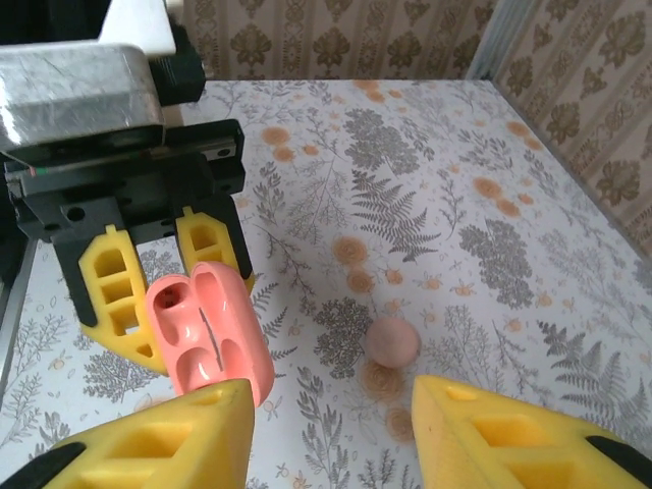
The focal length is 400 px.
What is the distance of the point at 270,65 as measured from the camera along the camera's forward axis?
2.312ft

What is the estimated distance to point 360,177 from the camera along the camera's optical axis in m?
0.53

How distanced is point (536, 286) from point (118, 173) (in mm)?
449

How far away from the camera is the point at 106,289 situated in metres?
0.15

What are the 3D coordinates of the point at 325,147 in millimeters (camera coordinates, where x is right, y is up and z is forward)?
(-5, 136, 560)

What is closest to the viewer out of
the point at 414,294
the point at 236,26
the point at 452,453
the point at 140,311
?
the point at 452,453

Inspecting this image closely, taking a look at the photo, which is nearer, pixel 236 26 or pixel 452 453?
pixel 452 453

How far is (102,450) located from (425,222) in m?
0.47

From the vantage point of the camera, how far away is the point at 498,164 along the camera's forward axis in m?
0.59

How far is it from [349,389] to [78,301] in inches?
10.20

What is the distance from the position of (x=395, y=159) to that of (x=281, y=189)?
17.7 cm

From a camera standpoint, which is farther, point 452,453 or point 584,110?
point 584,110

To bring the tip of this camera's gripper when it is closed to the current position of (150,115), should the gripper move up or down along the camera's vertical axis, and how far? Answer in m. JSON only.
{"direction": "up", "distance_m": 0.072}

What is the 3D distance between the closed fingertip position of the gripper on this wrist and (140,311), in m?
0.10

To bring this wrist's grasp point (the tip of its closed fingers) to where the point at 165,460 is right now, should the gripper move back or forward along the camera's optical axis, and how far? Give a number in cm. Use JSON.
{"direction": "back", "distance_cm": 3.5}

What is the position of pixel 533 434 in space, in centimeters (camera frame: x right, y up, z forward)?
(3.6, -3.3, 6.8)

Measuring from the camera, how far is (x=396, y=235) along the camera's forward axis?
0.48m

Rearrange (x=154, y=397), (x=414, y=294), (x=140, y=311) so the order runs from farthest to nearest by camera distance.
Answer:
1. (x=414, y=294)
2. (x=154, y=397)
3. (x=140, y=311)

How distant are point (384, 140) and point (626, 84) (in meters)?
0.34

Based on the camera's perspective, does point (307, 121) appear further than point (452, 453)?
Yes

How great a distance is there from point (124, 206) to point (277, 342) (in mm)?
228

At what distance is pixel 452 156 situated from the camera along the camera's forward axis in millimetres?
590

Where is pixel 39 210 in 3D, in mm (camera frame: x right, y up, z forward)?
(-114, 13, 155)

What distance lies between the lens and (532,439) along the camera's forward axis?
69 mm

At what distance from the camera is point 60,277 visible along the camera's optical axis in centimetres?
38.2

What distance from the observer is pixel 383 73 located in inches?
30.47

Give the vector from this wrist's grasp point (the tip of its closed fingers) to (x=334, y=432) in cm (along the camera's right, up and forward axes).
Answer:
(0.4, -12.2, 23.8)
